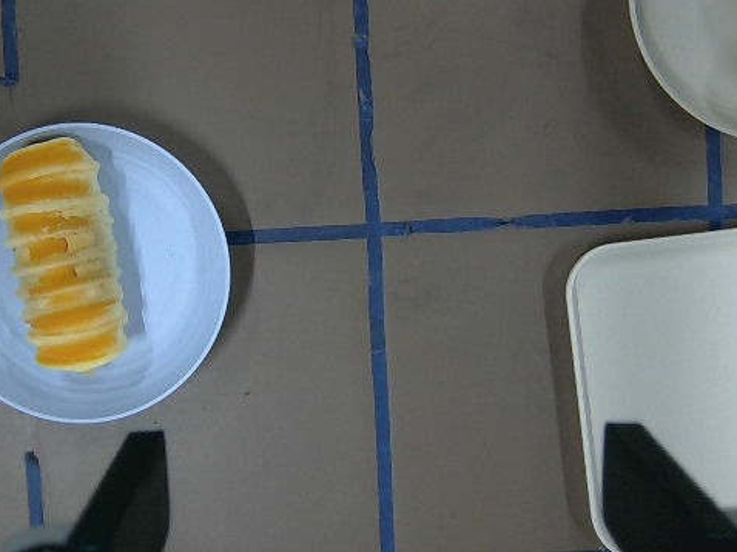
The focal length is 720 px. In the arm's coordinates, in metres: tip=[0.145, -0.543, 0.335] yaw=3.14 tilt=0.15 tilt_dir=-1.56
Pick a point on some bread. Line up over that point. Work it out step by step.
Bread: at (54, 213)
Spot straight below the gripper: (348, 285)
Offset right in the image ~ -0.186 m
Offset up in the image ~ 0.055 m
Image right, in the arm's axes = (cos(yaw), sin(yaw)) = (cos(3.14), sin(3.14)) = (-1.000, 0.002)
Image up, in the arm's axes = (-sin(yaw), cos(yaw)) = (-0.002, -1.000)
Move = offset right * image right + offset up * image up = -0.186 * (-1.000, 0.002) + 0.055 * (-0.002, -1.000) = (0.186, -0.055) m
New position = tip + move = (0.145, -0.543) + (0.186, -0.055) = (0.331, -0.598) m
Distance to move = sqrt(0.186**2 + (-0.055)**2) = 0.194 m
Lined up to begin with (within 0.02 m)? 0.194 >= 0.02, so no
